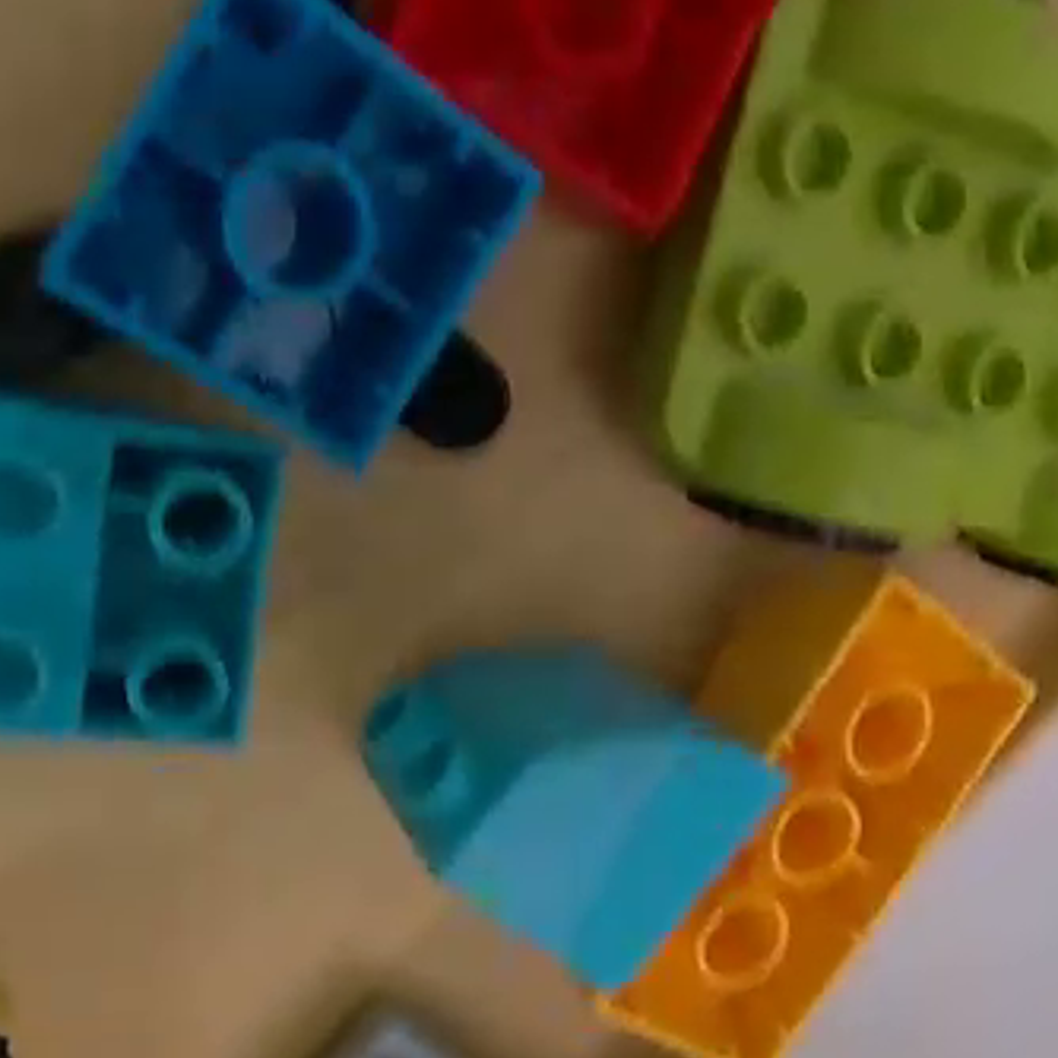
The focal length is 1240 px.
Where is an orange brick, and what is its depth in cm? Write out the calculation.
Position in the image: (869, 787)
Edges: (625, 1028), (930, 596)
Size in pixels = sqrt((930 - 625)^2 + (1028 - 596)^2) = 529 px
Physical size ≈ 6.6 cm
Distance from the camera = focal length * physical size / size in pixels = 1240 * 6.6 / 529 = 15.5 cm
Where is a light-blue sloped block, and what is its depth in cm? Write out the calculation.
Position in the image: (584, 799)
Edges: (407, 681), (701, 891)
Size in pixels = sqrt((701 - 407)^2 + (891 - 681)^2) = 361 px
Physical size ≈ 4.3 cm
Distance from the camera = focal length * physical size / size in pixels = 1240 * 4.3 / 361 = 14.8 cm
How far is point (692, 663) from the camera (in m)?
0.17
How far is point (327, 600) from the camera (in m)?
0.15
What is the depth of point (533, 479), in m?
0.16
